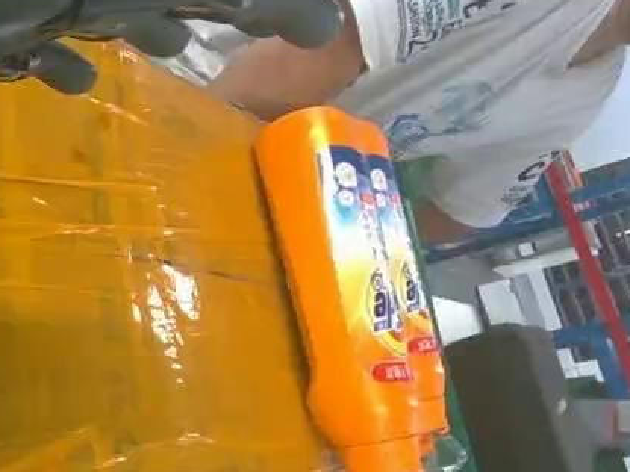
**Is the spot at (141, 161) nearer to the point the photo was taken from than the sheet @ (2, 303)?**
No

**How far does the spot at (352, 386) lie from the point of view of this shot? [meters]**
Looks like 0.45m.

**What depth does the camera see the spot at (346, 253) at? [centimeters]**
I'd say 47cm.

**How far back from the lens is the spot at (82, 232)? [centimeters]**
I'd estimate 31cm.

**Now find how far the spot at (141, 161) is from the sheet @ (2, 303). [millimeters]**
My estimate is 146mm.

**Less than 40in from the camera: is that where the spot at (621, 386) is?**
No

